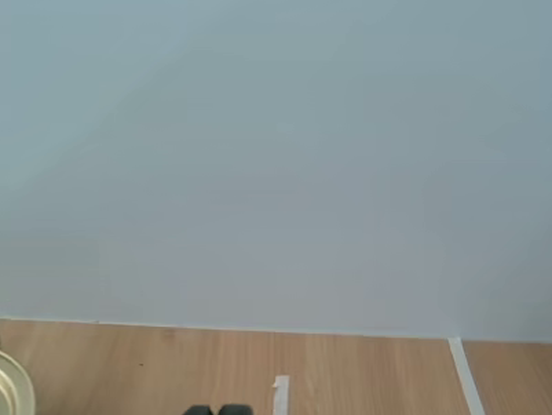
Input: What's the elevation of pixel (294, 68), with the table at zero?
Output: ~24.6 cm
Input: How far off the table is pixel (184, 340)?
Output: ~0.0 cm
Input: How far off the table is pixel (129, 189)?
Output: ~14.7 cm
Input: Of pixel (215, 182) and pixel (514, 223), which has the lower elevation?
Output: pixel (514, 223)
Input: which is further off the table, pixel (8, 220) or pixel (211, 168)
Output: pixel (211, 168)
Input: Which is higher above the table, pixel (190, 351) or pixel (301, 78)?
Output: pixel (301, 78)
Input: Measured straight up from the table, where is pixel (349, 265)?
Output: ~7.9 cm
